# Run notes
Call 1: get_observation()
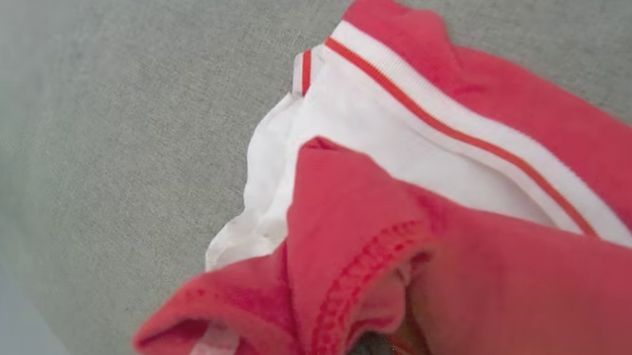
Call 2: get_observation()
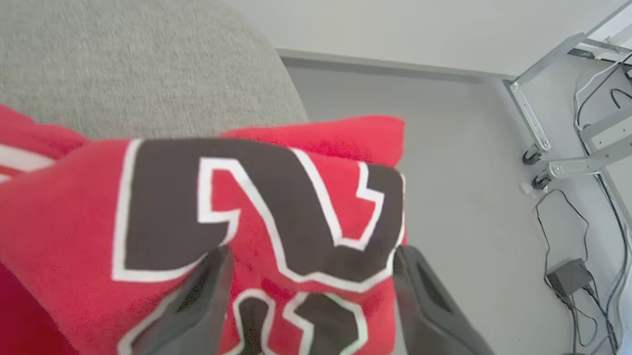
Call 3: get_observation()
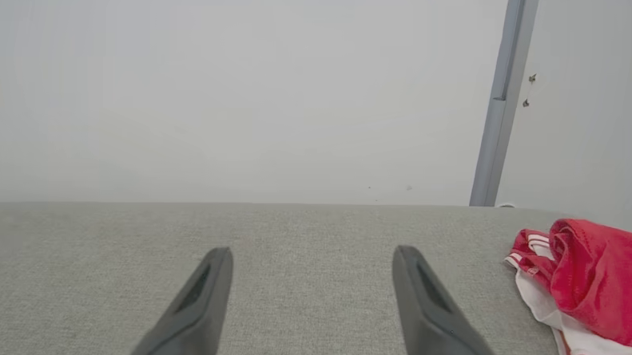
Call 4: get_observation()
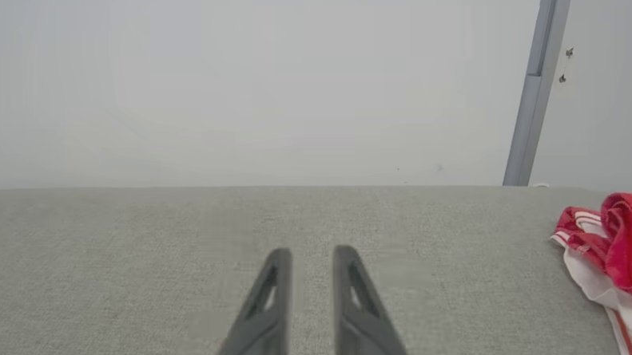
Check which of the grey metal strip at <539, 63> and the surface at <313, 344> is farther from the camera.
the grey metal strip at <539, 63>
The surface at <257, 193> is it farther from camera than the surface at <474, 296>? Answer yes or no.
yes
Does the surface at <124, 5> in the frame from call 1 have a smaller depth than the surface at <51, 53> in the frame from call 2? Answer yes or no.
no
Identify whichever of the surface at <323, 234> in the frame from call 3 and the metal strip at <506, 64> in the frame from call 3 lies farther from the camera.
the metal strip at <506, 64> in the frame from call 3
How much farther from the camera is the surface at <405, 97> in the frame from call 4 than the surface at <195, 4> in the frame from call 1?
14.3 inches
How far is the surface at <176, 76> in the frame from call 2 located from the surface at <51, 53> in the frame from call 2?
2.6 inches
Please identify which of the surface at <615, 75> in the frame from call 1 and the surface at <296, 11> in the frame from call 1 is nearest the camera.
the surface at <615, 75> in the frame from call 1
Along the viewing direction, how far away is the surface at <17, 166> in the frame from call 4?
26.8 inches
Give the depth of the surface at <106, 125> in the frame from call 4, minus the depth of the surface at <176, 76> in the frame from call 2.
15.6 inches
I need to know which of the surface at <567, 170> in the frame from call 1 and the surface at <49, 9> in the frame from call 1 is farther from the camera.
the surface at <49, 9> in the frame from call 1
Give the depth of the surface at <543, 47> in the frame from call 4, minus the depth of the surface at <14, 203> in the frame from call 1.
11.1 inches
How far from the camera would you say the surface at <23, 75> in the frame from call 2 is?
7.8 inches
